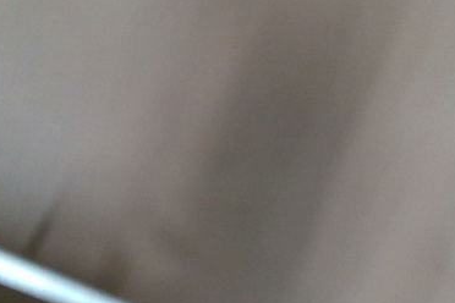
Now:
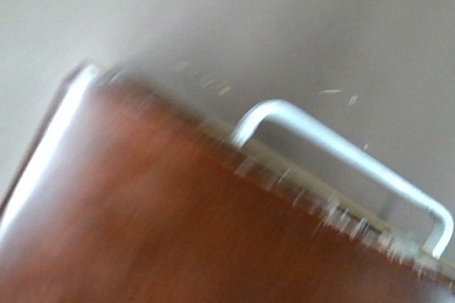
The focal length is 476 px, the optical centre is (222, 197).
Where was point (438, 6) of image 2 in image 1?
[185, 213]
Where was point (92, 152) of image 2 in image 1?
out of view
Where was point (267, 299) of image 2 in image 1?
out of view
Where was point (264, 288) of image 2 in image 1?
out of view
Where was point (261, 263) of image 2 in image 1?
out of view
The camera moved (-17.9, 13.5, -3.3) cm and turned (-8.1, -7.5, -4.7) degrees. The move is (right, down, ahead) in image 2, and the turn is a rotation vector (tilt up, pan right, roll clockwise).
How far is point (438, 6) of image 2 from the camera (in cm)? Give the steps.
Match in image 1: (185, 213)
Lens distortion: small
Without the rotation = (185, 213) rotated by (8.1, 7.5, 4.7) degrees = (249, 145)
Disparity in x = 249 - 438 = -189 px
Pixels from centre = 249 - 222 = 27 px
Depth = (focal length * move right - pixels from centre * move ahead) / disparity = (476 * (-17.9) - 27 * (-3.3)) / (-189) = (-8520.4 - (-89.1)) / (-189) = -8431.3 / (-189) = 44.6 cm
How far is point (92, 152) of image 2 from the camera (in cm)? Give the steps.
Match in image 1: out of view, so can't triangulate
Estimated depth ≈ 21.7 cm
